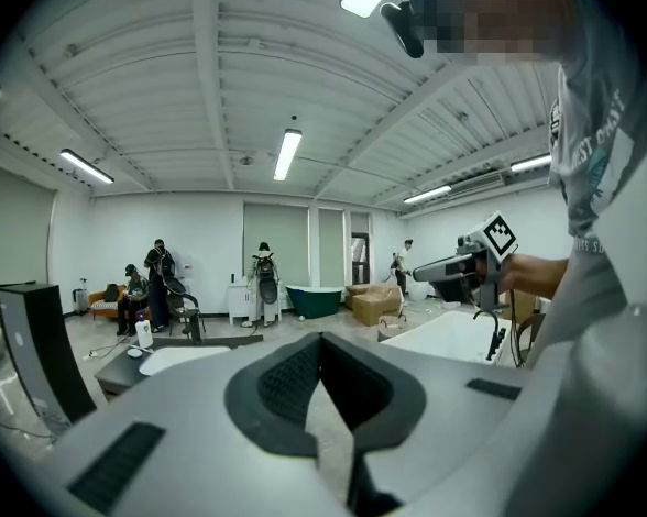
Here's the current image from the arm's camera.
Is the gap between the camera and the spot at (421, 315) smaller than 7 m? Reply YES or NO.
YES
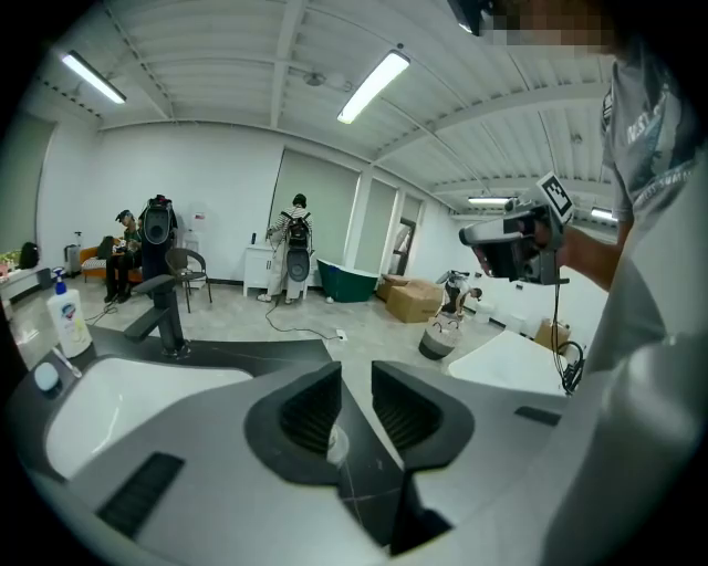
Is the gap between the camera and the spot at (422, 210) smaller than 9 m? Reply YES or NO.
YES
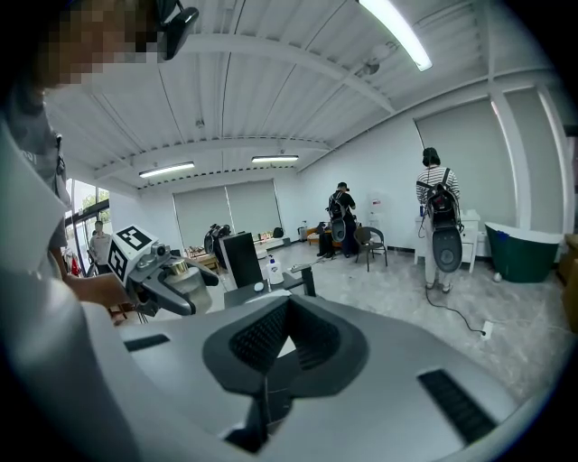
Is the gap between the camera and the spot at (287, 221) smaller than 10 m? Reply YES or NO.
YES
